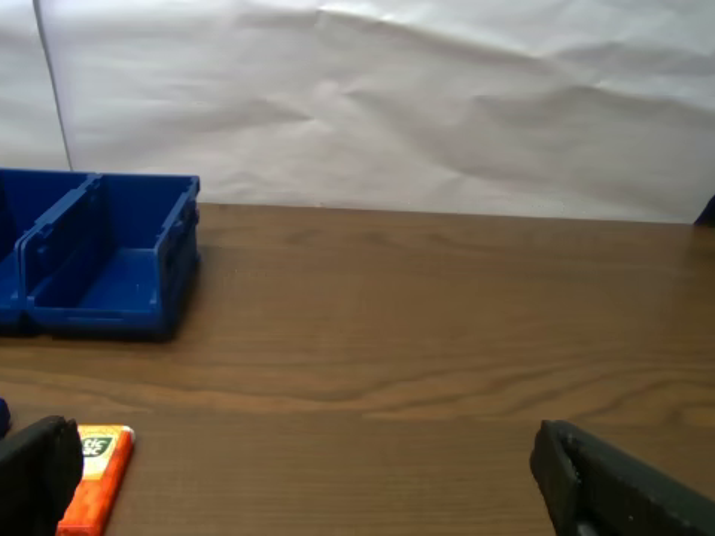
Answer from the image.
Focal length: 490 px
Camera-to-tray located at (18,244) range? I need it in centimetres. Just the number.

30.0

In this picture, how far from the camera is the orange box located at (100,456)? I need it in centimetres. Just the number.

24.4

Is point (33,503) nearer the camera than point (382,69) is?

yes

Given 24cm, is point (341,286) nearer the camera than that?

no

